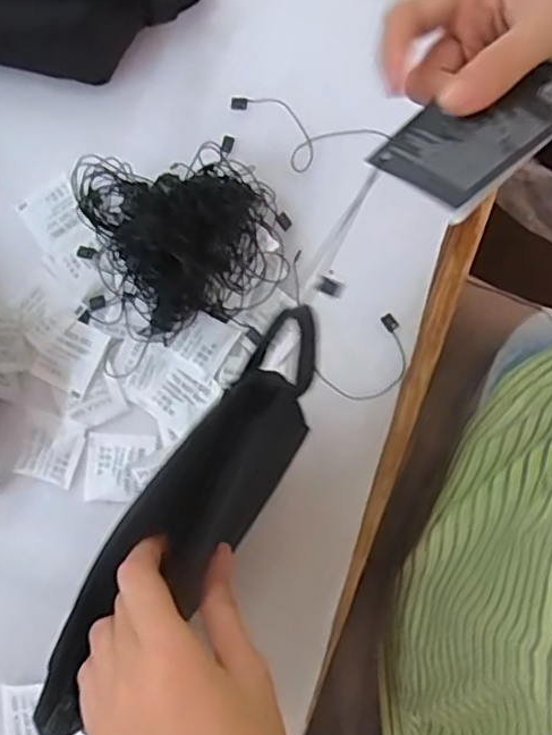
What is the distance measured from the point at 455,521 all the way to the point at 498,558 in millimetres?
46

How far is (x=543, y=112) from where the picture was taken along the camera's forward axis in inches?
11.04

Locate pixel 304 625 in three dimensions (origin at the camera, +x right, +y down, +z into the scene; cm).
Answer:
(1.5, 14.5, 40.3)

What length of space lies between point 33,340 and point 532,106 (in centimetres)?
30.2

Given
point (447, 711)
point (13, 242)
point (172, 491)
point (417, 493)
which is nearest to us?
point (172, 491)

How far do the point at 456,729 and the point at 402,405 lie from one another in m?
0.175

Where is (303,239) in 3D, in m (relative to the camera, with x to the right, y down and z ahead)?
(0.016, -0.080, 0.439)

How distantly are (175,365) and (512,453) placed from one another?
20.4cm

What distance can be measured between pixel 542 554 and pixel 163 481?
7.36 inches

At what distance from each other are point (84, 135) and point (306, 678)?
35.6 centimetres

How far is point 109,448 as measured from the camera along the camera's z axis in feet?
1.364

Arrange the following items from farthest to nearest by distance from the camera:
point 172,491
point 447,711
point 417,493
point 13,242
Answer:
1. point 417,493
2. point 13,242
3. point 447,711
4. point 172,491

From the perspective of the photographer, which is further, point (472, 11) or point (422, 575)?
point (422, 575)

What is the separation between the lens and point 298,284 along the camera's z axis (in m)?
0.431

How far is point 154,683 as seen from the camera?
10.79 inches

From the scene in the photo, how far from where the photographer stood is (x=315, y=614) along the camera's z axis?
16.01 inches

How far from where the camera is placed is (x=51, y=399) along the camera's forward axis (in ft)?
1.378

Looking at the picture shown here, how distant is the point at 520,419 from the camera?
448mm

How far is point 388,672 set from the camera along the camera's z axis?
447 mm

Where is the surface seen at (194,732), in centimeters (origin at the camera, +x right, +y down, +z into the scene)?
(-3.1, 13.8, 27.1)

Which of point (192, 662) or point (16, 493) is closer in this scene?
point (192, 662)

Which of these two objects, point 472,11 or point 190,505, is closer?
point 472,11

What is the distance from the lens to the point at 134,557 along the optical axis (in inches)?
11.93
